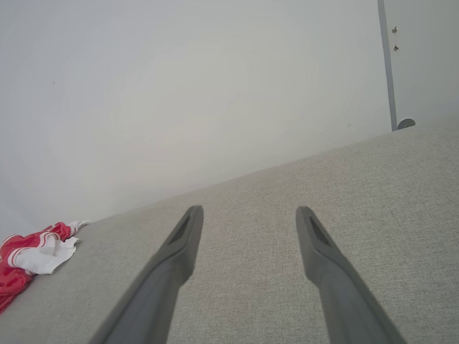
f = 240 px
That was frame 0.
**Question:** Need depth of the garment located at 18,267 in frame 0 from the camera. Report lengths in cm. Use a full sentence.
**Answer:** The scene depth at the garment located at 18,267 in frame 0 is 46.0 cm.

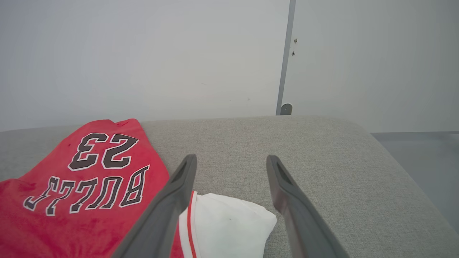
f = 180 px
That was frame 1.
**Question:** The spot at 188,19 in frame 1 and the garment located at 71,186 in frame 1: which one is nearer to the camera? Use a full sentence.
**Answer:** Of the two, the spot at 188,19 in frame 1 and the garment located at 71,186 in frame 1, the one nearest the camera is the garment located at 71,186 in frame 1.

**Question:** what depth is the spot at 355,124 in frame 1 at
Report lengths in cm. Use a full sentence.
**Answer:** The range from the camera to the spot at 355,124 in frame 1 is 40.8 cm.

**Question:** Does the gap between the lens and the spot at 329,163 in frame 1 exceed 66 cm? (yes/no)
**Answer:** no

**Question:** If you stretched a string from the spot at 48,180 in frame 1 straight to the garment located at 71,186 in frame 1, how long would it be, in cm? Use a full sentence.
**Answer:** The straight-line distance between the spot at 48,180 in frame 1 and the garment located at 71,186 in frame 1 is 4.8 cm.

